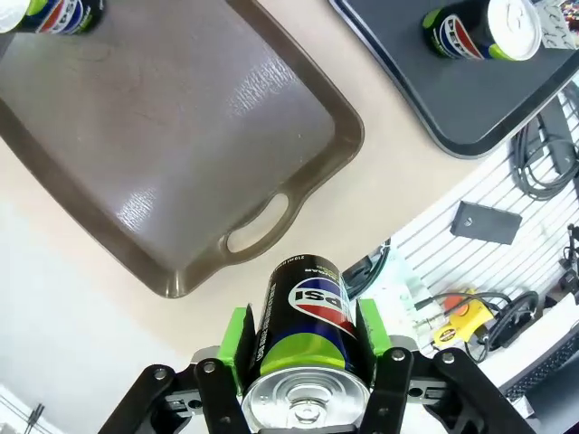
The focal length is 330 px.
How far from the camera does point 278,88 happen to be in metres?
0.278

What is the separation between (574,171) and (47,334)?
3.388 ft

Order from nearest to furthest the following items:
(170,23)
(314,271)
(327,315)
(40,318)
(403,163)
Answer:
(327,315)
(314,271)
(170,23)
(403,163)
(40,318)

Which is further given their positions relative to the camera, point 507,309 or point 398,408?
point 507,309

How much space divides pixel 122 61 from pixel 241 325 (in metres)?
0.277

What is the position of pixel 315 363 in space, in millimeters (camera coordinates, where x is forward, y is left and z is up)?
(100, -6, -42)

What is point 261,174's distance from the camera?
31.8 centimetres

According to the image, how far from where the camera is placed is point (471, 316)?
1.857ft

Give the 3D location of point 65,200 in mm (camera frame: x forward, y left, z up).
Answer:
(296, 253, 37)

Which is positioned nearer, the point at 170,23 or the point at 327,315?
the point at 327,315

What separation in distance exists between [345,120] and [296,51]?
77mm

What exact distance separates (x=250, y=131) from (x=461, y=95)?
0.219m

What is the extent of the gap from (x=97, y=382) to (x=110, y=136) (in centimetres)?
45.7

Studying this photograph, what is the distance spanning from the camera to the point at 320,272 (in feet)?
0.522

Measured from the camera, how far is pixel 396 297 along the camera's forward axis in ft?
1.835

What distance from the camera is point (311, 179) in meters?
0.308

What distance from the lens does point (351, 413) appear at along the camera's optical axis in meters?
0.105

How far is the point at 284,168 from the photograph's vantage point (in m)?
0.316

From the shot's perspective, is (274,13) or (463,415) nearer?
(463,415)

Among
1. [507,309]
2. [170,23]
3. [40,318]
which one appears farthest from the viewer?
[507,309]

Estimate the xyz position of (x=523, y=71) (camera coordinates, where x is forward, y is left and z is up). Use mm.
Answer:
(271, -255, 181)

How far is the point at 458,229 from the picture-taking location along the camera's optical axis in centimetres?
52.0

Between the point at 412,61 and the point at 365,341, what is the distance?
0.271 metres
